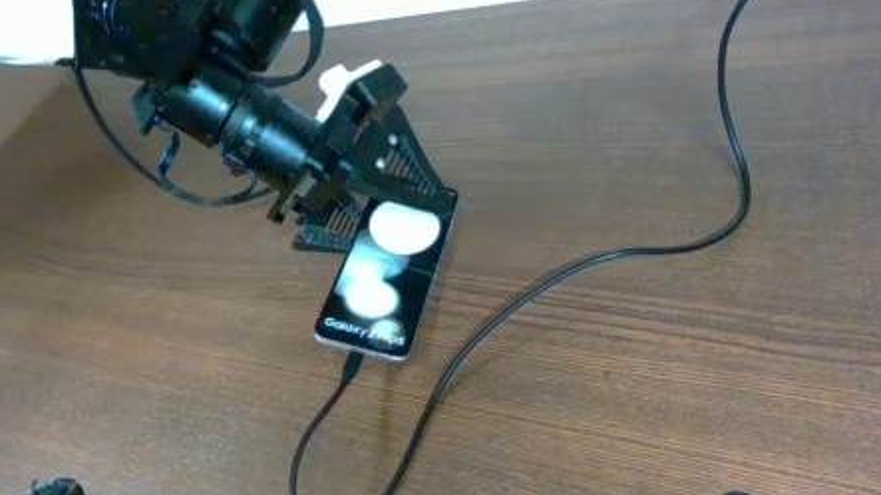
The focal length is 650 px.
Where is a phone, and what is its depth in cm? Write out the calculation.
Pixel: (376, 301)
Opposite edges: (345, 263), (430, 292)
Size in the image = sqrt((430 - 345)^2 + (292 - 263)^2) = 90 px
Physical size ≈ 7.2 cm
Depth = focal length * physical size / size in the image = 650 * 7.2 / 90 = 52.0 cm
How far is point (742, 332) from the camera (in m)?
0.387
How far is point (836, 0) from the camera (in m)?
0.541
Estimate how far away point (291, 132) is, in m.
0.424
